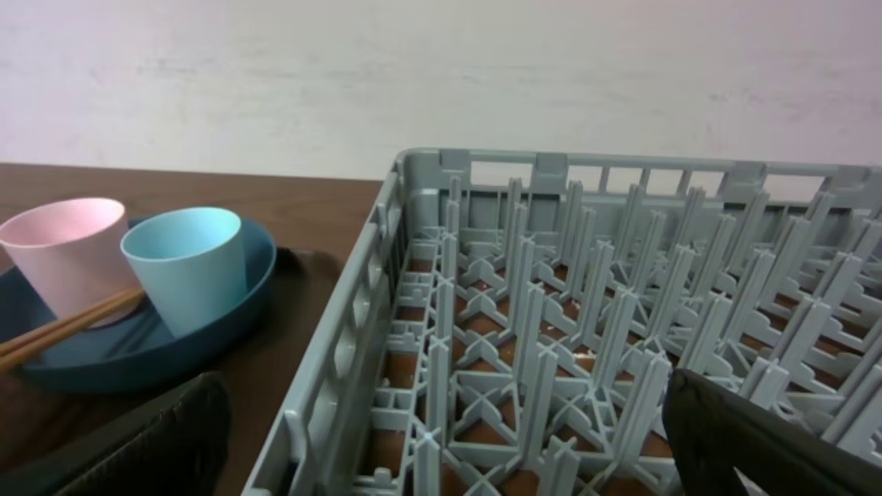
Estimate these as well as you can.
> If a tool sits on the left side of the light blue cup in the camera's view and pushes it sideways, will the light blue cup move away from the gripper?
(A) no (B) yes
A
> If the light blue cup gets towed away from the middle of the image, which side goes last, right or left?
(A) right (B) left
A
